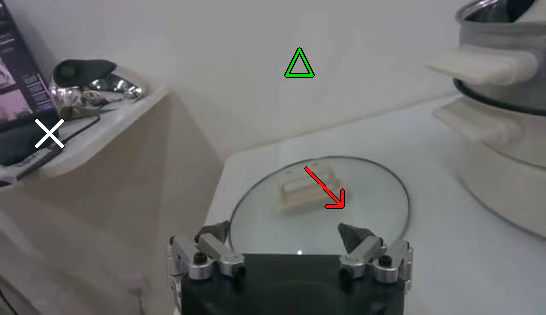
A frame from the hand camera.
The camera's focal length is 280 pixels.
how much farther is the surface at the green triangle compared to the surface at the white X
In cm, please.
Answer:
14 centimeters.
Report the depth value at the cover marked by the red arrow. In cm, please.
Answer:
43 centimeters.
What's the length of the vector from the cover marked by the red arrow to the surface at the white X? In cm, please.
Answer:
48 centimeters.
